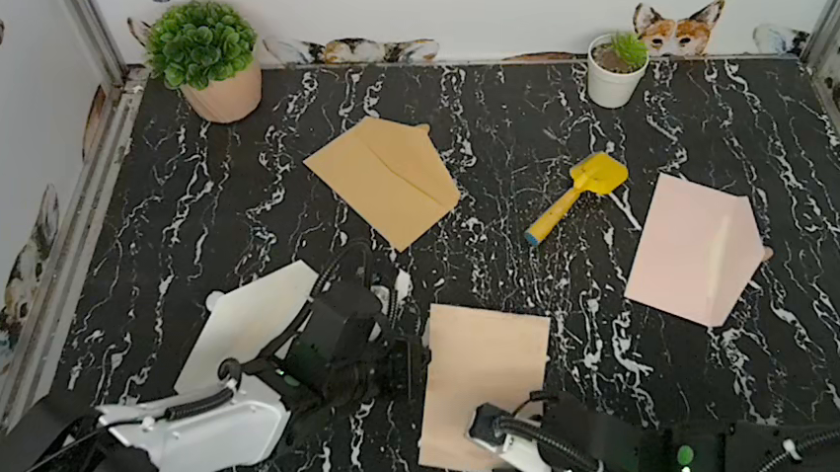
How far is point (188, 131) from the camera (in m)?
1.158
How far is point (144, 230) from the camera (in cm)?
104.0
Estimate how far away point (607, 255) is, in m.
1.011
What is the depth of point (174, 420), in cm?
52.2
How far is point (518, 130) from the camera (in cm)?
115.8
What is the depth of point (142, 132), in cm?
115.8
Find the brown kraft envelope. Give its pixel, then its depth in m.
(394, 173), 1.091 m
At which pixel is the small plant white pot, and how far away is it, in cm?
(617, 57), 112.5 cm
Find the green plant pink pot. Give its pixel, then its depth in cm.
(205, 52), 103.8 cm
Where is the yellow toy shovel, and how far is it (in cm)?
(600, 174), 108.9 cm
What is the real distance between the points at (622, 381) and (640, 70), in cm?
46.4
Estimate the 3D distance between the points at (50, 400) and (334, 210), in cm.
60.0
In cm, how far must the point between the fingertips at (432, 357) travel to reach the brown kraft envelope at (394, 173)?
30.0
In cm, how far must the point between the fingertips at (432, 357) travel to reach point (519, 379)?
10.9
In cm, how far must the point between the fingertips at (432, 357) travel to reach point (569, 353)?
17.4
